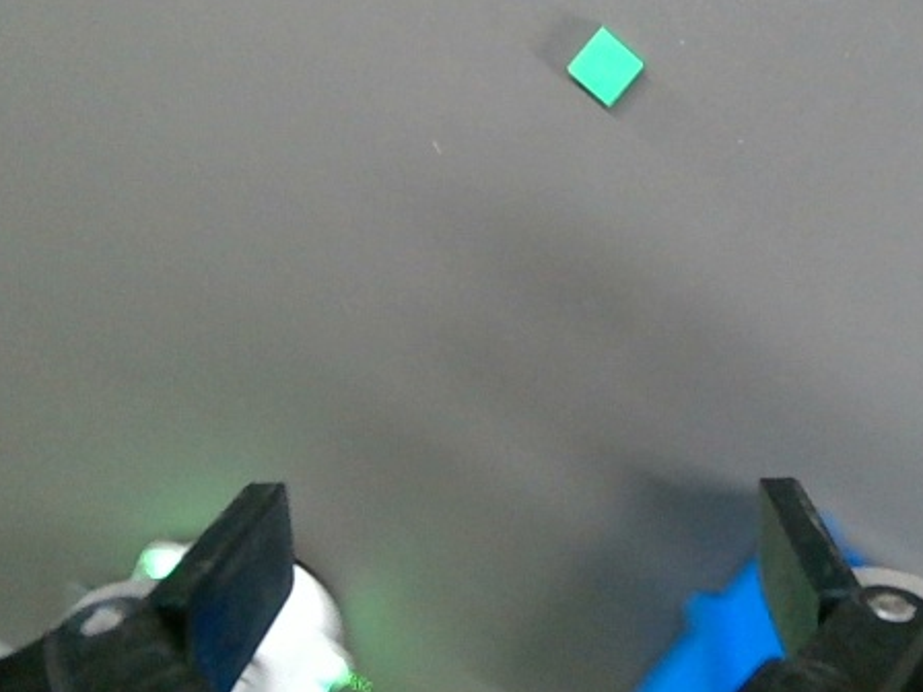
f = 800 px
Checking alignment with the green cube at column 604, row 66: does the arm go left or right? right
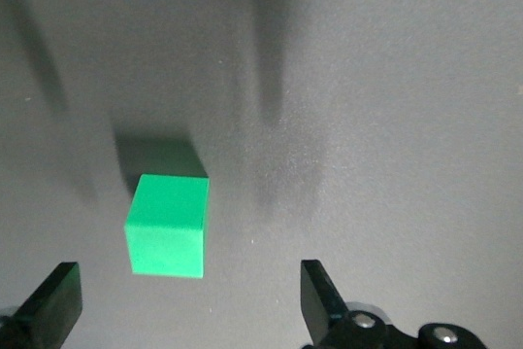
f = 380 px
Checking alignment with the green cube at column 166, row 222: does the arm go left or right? left
